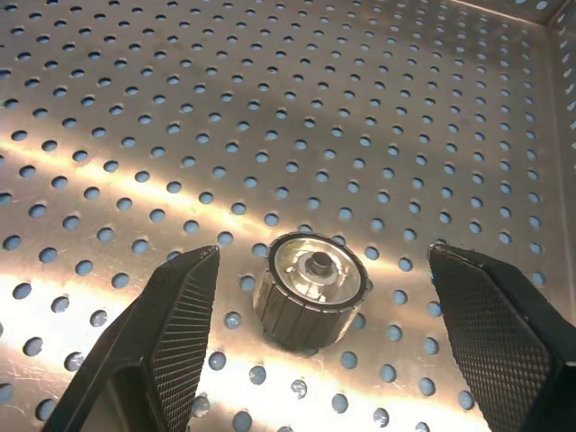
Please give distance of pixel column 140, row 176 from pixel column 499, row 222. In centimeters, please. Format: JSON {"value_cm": 17.7}
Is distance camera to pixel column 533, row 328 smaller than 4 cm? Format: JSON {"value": false}
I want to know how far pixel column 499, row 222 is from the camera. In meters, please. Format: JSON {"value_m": 0.179}
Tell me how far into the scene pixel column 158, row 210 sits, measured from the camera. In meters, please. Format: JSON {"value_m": 0.156}
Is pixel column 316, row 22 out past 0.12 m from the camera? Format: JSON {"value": true}
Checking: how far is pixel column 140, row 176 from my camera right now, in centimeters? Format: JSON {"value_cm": 16.2}
